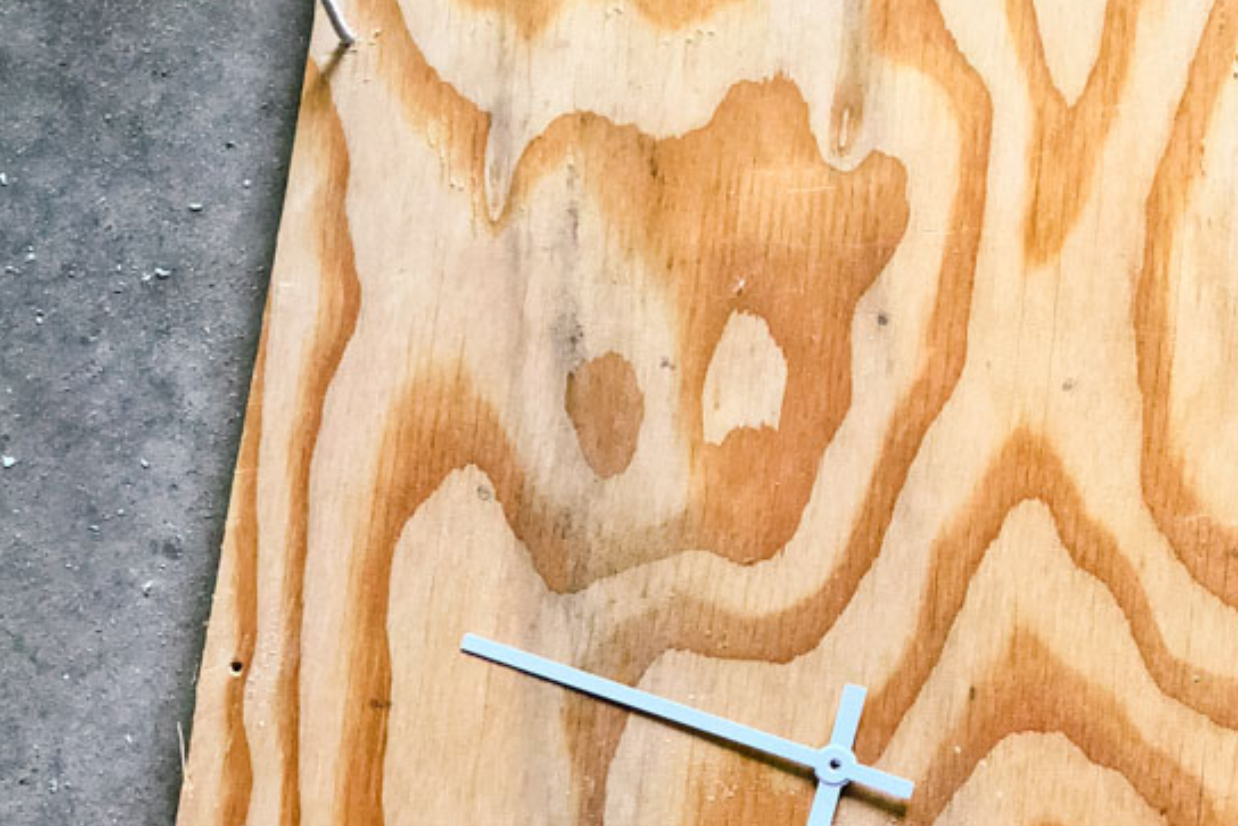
distance from camera to the minute hand @ column 681, row 713?
Answer:
91.6 centimeters
Please tell me the depth of the point at column 133, row 235 as seen from the camera.
Answer:
101.7 centimeters
How much is the distance from the point at column 458, row 488 to the minute hand @ column 681, row 713?
Answer:
11.2 centimeters
Compute the depth of the point at column 458, row 488 in camera coordinates.
Answer:
93.1 centimeters
What's the distance to the point at column 265, row 656 from the camera position?
Answer:
93.2 centimeters
How far is the point at column 590, row 517 from the point at column 133, row 235?
Answer:
22.9 centimeters
If I'm looking through this camera, how far away is the point at column 590, row 517?
Answer:
92.8 centimeters
